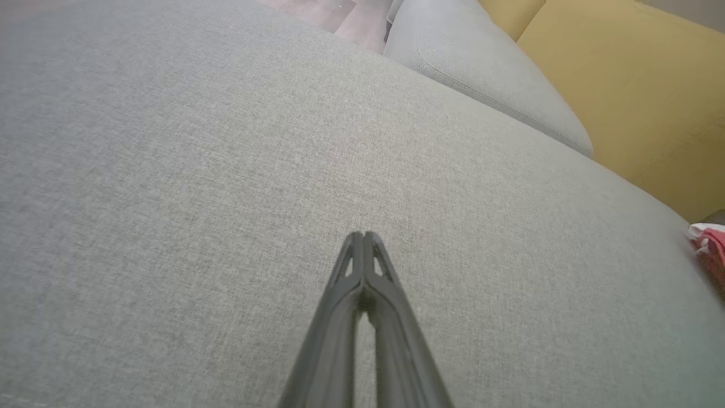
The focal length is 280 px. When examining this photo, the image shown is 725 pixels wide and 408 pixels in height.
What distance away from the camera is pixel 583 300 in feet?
0.711

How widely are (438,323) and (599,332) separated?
5.76 inches

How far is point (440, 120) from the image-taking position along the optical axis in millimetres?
303

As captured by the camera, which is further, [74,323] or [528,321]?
[528,321]

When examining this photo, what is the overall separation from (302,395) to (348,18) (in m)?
2.077

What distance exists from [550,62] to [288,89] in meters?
1.287

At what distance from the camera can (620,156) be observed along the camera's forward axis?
2.265 ft

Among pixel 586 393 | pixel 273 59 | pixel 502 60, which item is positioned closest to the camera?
pixel 586 393

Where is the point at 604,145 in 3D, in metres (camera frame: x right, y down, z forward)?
(0.666, -0.194, 0.740)

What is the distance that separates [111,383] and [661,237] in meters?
0.560

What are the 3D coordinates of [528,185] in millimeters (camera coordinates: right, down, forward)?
(172, -32, 285)

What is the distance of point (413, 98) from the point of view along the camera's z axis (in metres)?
0.317

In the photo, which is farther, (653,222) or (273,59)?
(653,222)

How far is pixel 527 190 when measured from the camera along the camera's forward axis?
27.7 centimetres

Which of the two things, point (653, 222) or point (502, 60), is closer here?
point (653, 222)

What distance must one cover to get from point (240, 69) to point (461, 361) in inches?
10.92

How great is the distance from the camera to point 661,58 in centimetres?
66.8

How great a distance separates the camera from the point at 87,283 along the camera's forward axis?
118 millimetres

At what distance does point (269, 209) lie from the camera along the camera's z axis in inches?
6.51

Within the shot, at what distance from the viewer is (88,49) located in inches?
7.67

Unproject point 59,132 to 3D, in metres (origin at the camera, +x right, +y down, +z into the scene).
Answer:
(-0.171, -0.047, 0.147)

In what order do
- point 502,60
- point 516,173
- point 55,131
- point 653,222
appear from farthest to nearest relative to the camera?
point 502,60 → point 653,222 → point 516,173 → point 55,131

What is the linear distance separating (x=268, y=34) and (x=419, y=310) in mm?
322
